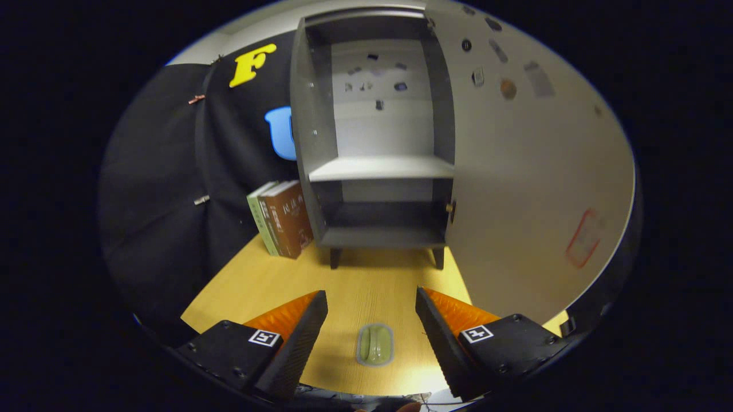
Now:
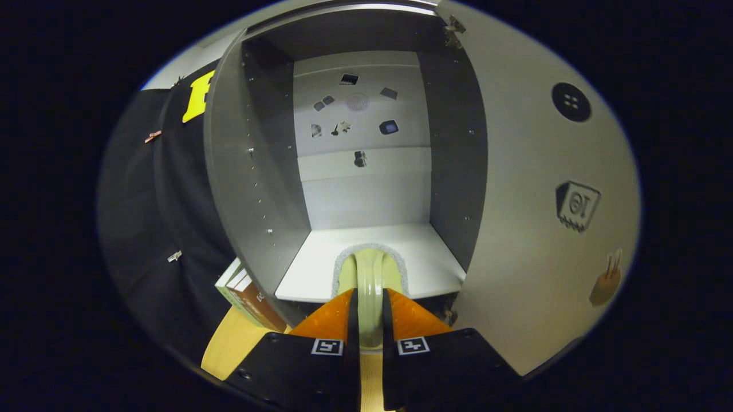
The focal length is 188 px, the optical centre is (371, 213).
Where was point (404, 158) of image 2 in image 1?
[413, 107]
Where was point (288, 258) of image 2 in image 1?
[321, 164]
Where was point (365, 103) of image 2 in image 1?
[384, 72]
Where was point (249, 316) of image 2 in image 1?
[267, 238]
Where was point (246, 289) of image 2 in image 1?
[278, 196]
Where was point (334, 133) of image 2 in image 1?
[361, 89]
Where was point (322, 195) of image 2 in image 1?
[349, 133]
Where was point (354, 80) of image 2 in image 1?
[376, 57]
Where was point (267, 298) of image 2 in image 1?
[301, 179]
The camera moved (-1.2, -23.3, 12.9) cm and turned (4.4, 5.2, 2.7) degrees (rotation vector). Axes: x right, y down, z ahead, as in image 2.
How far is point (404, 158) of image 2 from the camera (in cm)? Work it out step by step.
Same point in image 1: (413, 107)
Lens distortion: too large to triangulate
Depth by eye ≈ 48.3 cm
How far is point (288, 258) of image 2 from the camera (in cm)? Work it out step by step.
Same point in image 1: (321, 164)
Lens distortion: too large to triangulate
Depth by eye ≈ 38.2 cm
